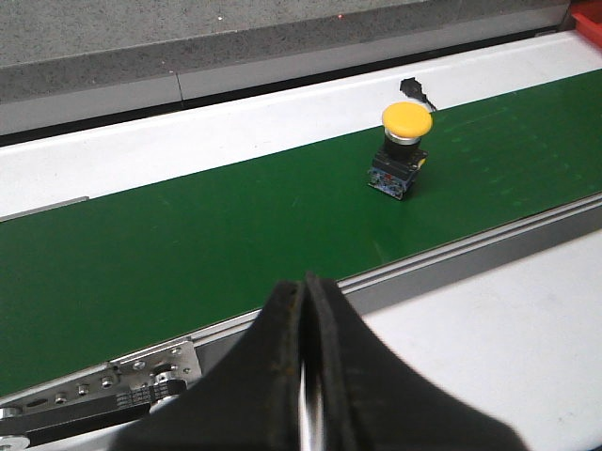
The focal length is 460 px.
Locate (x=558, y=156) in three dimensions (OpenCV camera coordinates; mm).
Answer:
(237, -45, 430)

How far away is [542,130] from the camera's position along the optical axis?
455 millimetres

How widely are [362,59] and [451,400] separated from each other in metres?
0.609

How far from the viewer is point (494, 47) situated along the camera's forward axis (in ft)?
2.249

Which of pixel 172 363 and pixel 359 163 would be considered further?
pixel 359 163

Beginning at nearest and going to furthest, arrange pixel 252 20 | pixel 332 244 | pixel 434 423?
1. pixel 434 423
2. pixel 332 244
3. pixel 252 20

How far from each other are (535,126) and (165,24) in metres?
0.412

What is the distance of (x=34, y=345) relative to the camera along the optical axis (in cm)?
30.8

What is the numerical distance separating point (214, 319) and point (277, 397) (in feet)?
0.872

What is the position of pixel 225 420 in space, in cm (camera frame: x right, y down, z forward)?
(-1.0, 2.9, 6.2)

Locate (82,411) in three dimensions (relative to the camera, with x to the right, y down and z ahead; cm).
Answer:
(-13.9, 13.0, 29.4)

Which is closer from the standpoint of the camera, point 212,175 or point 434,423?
point 434,423

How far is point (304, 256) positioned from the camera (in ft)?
1.170

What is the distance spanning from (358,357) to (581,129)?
0.472 m

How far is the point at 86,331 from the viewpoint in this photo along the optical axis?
0.315 metres

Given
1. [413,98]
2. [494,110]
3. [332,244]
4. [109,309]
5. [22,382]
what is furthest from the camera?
[413,98]

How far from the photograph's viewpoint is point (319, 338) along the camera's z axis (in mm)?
92

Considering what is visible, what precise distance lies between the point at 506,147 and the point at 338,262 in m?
0.209

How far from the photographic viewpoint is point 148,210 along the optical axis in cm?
38.6

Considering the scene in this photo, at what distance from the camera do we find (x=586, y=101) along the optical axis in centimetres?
48.6

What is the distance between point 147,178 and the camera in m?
0.504

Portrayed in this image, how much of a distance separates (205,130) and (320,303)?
484mm

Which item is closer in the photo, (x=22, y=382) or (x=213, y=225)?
(x=22, y=382)
